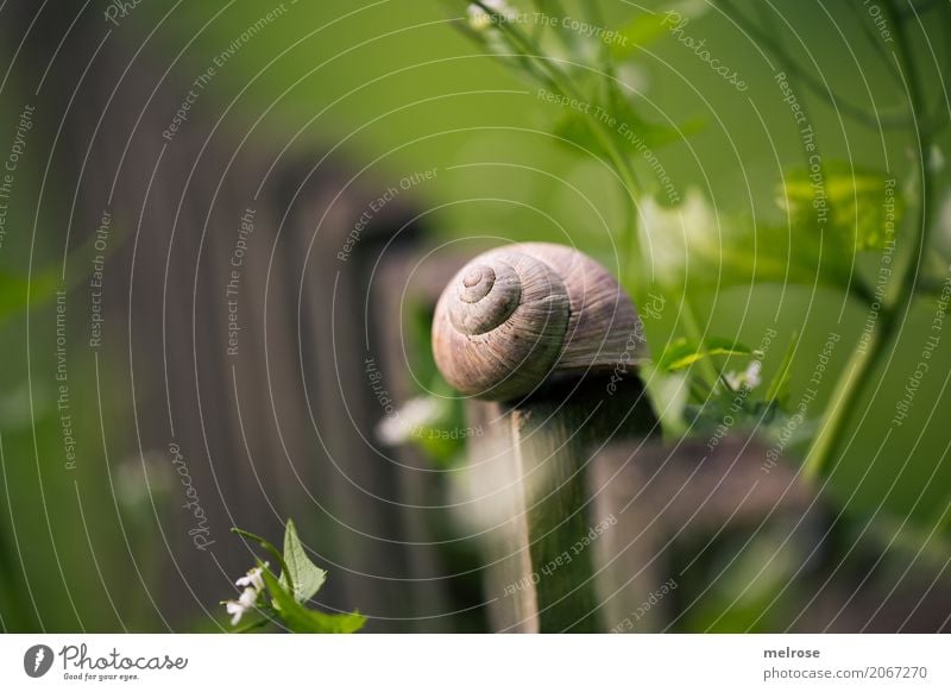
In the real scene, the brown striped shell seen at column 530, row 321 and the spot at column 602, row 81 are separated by 7.0 cm, point to point.
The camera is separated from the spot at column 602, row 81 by 30.0 cm.
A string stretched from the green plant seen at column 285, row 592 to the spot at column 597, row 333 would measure 7.2 cm.
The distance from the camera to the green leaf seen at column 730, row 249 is 28.8 cm.
